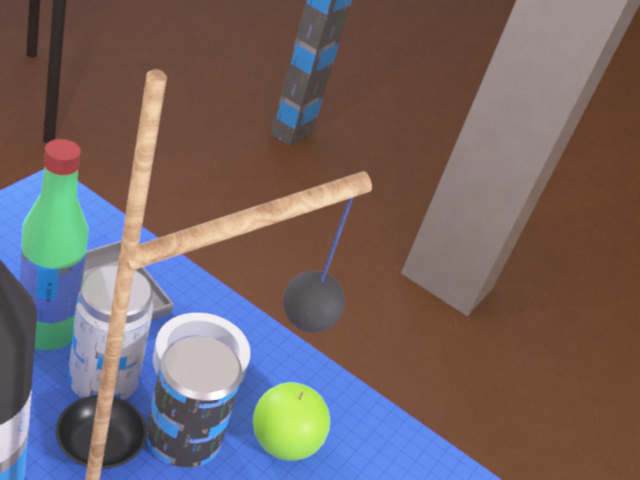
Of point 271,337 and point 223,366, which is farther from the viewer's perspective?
point 271,337

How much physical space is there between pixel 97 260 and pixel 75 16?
6.021 feet

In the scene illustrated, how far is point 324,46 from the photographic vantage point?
2297 mm

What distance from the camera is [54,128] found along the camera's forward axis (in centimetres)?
219.8

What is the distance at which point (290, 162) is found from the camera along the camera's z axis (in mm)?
2411

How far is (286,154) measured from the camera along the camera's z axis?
243.3 cm

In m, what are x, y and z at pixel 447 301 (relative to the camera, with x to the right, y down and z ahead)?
(0.295, 0.142, 2.140)

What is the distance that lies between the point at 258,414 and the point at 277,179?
1.496 m

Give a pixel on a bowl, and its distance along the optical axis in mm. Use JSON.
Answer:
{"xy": [120, 432], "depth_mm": 877}

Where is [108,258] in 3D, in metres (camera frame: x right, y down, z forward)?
(-0.240, 0.021, 1.048)

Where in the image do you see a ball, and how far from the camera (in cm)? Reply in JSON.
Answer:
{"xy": [313, 301], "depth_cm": 64.1}

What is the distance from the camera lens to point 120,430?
87.8cm

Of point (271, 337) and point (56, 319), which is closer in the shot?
point (56, 319)

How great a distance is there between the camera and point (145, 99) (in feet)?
1.560

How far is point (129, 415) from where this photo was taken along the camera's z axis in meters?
0.881

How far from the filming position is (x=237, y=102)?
8.400 ft

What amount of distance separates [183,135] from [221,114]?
15.9 cm

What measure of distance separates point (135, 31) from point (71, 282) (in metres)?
1.959

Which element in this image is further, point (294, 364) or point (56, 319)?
point (294, 364)
